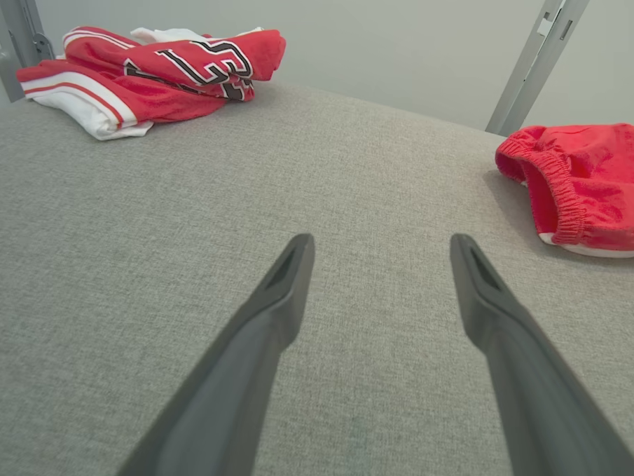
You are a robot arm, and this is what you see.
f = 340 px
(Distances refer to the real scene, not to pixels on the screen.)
What distance is there between point [431, 312] and point [166, 162]? No need to be exact.

~22 cm

What distance is there between point [237, 382] and point [419, 214]? No need to be exact.

~22 cm

What distance is there between point [289, 34] and point [185, 135]? No need to be exact.

~48 cm

Which of point [419, 214] or point [289, 34] is the shorter distance from the camera?

point [419, 214]

